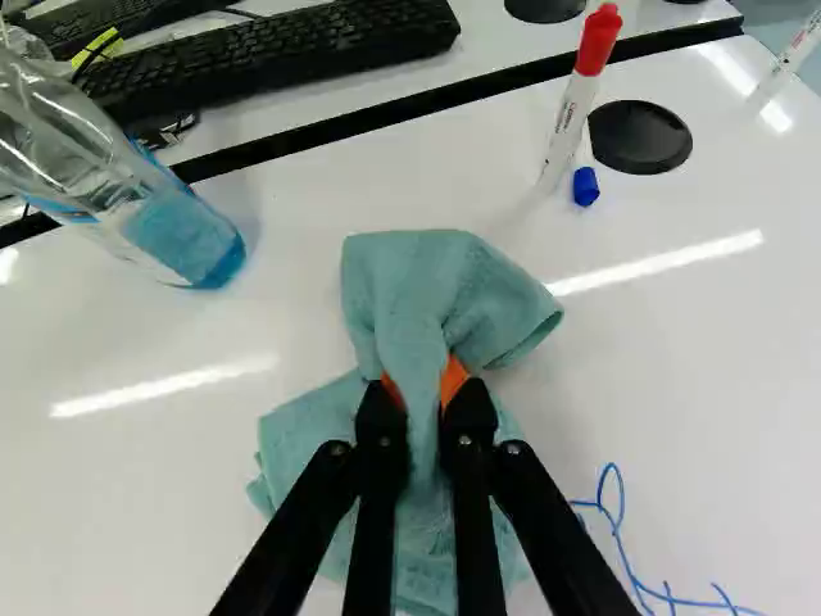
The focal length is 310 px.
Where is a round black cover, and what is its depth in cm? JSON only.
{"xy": [638, 139], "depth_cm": 26.0}
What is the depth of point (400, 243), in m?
0.157
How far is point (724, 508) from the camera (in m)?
0.168
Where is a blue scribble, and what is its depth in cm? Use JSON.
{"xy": [622, 547], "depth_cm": 16.7}
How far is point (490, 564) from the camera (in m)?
0.086
